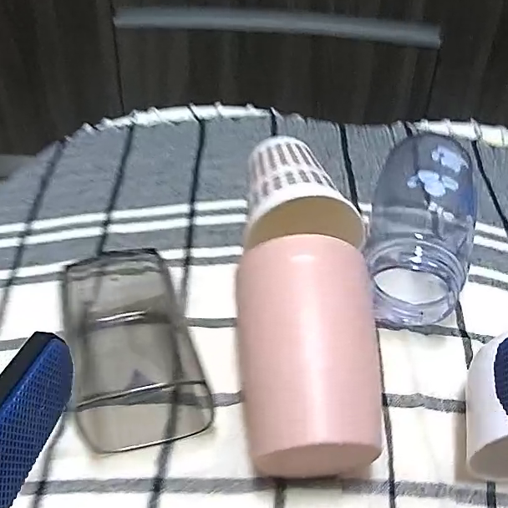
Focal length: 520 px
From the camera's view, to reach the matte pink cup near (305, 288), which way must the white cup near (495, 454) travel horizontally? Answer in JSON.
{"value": "left"}

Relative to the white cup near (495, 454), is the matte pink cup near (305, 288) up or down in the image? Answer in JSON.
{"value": "up"}

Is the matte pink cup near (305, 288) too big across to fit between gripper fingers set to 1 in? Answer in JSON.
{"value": true}

